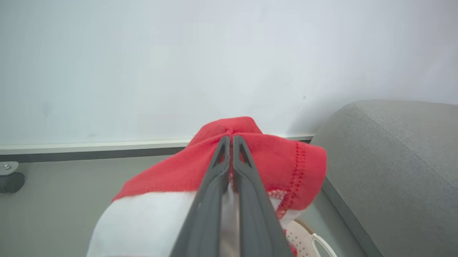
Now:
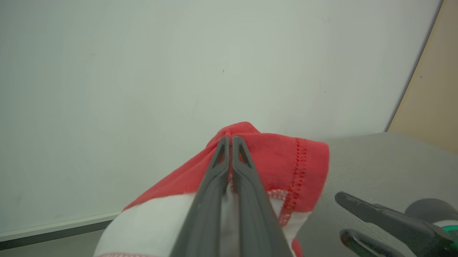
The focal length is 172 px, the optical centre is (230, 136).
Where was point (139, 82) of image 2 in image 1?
out of view
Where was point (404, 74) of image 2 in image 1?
out of view
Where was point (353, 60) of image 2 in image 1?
out of view
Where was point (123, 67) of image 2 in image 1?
out of view
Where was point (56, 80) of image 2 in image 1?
out of view
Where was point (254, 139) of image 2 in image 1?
moved
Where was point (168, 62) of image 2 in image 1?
out of view
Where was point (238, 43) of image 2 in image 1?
out of view
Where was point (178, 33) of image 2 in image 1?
out of view
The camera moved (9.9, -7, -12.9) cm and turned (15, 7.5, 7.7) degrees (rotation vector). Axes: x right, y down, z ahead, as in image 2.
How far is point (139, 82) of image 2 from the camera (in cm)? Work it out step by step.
In image 1: out of view, so can't triangulate
Depth ~ 49.5 cm
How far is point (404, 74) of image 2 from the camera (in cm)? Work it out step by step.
In image 1: out of view, so can't triangulate
Depth ~ 106.4 cm
